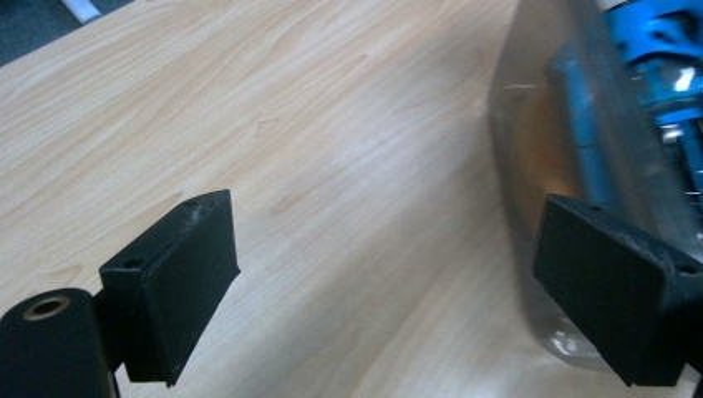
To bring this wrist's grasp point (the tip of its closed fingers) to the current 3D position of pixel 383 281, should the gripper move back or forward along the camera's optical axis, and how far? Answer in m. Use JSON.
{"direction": "forward", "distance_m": 0.101}

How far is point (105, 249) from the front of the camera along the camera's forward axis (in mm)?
223

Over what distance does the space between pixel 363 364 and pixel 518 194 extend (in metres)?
0.14

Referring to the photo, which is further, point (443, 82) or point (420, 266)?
point (443, 82)

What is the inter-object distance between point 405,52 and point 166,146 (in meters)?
0.20

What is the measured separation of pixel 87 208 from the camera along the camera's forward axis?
0.24 meters

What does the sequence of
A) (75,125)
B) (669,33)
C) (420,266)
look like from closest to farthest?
1. (669,33)
2. (420,266)
3. (75,125)

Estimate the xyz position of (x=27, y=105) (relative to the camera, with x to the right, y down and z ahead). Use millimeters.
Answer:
(-247, -72, 273)

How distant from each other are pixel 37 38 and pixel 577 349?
1.66 metres

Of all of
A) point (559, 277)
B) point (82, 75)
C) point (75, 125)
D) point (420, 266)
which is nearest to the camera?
point (559, 277)

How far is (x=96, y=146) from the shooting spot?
0.26m

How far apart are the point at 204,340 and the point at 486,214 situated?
0.18 m

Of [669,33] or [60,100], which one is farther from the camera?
[60,100]

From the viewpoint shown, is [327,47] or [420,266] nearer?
[420,266]

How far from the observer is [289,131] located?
26.0 centimetres

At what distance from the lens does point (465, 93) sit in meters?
0.28

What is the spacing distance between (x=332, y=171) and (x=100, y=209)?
0.15 meters

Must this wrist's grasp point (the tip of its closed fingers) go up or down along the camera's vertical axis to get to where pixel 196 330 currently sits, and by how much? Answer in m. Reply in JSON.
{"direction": "down", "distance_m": 0.022}

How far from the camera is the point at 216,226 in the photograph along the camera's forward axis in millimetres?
90

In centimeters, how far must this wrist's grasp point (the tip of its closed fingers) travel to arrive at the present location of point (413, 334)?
11.4

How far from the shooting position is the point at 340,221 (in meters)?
0.23

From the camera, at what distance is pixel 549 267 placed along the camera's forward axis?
92 millimetres

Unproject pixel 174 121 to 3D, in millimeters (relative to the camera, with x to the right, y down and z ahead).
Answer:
(-130, -57, 265)

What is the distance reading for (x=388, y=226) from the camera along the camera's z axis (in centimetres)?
22.9

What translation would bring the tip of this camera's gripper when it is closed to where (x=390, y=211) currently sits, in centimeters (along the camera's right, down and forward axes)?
(1.6, 0.0, 12.0)

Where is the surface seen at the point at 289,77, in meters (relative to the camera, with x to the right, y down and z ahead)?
(-0.049, -0.096, 0.283)

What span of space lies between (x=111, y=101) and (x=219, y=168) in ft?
0.36
